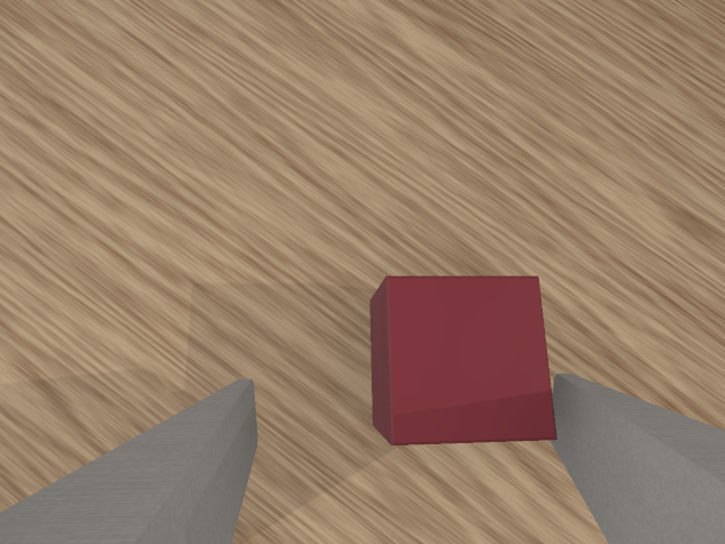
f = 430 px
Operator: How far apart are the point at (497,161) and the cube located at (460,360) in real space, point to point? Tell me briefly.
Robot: approx 7.2 cm
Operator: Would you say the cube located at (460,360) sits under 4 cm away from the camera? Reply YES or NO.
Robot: NO
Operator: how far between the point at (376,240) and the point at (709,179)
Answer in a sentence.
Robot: That's roughly 10.8 cm.
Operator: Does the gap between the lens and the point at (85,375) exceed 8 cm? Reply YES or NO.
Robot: YES
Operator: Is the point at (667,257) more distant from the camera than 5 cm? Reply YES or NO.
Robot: YES
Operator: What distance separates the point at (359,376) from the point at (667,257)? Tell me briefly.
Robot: Around 9.8 cm, point to point.
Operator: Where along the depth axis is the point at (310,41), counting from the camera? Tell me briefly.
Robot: About 13.2 cm from the camera.
